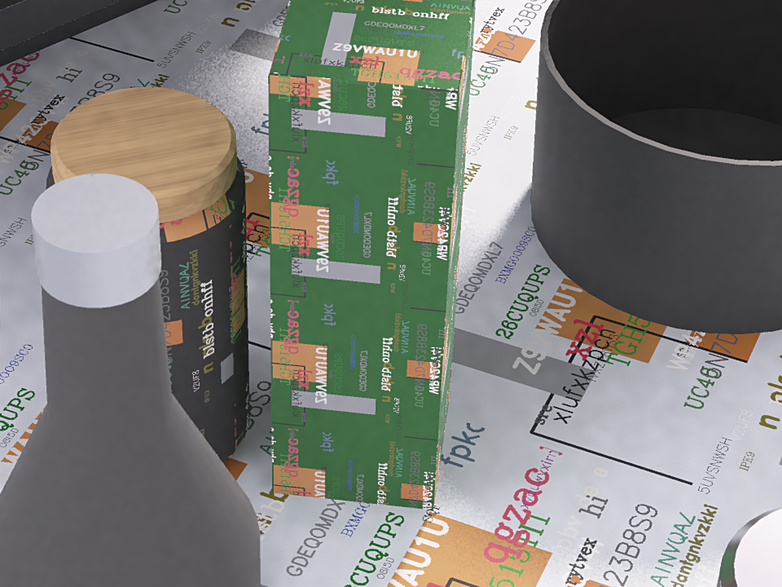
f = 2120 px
foreground pick, the box at (366, 243) vs the point at (21, 517): point at (21, 517)
the box at (366, 243) to the point at (372, 330) dist (millimeters): 42
estimated 3D distance, the point at (630, 343) to the point at (359, 465) (millimeters): 155
the point at (250, 228) minus the point at (182, 275) depth (millimeters): 197
the point at (68, 205) distance from lens (millimeters): 506
